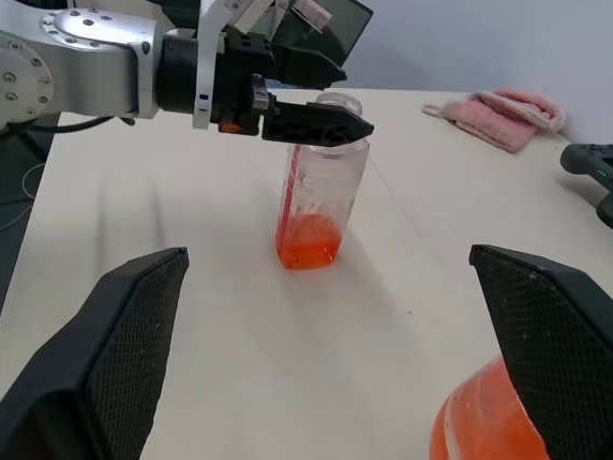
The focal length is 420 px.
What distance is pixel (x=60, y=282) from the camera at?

Its depth is about 327 mm.

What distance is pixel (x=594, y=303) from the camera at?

Its depth is about 71 mm.

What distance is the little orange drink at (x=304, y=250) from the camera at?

Its depth is about 377 mm.

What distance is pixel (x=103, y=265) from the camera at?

Its depth is about 347 mm.

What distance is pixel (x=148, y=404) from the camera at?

Its depth is about 74 mm.

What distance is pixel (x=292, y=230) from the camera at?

Its depth is about 359 mm.

